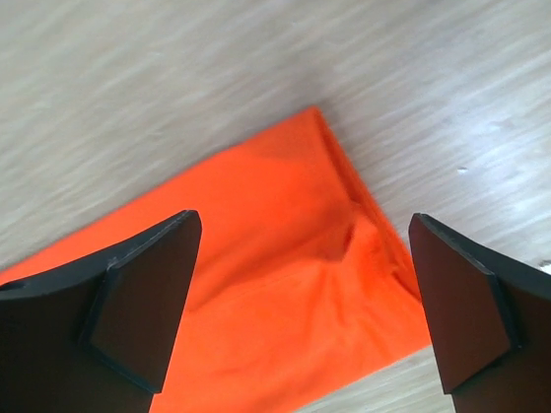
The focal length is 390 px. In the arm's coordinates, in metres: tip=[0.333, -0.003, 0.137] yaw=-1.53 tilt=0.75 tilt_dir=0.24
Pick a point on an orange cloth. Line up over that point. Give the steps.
Orange cloth: pixel (304, 304)
Spot straight below the gripper: (336, 177)
Error right in the picture ~ -0.023 m
Error up in the picture ~ -0.096 m
Picture right, in the arm's axes = (cos(yaw), sin(yaw)) = (cos(-1.53), sin(-1.53)) = (0.041, -0.999)
Picture up, in the arm's axes = (-sin(yaw), cos(yaw)) = (0.999, 0.041)
Move = error right * picture right + error up * picture up = -0.023 * (0.041, -0.999) + (-0.096) * (0.999, 0.041) = (-0.097, 0.019) m
Target = tip + move = (0.333, -0.003) + (-0.097, 0.019) = (0.236, 0.016) m
Length of the move = sqrt((-0.097)**2 + 0.019**2) = 0.099 m
Lined up before the move (within 0.02 m)? 0.099 >= 0.02, so no
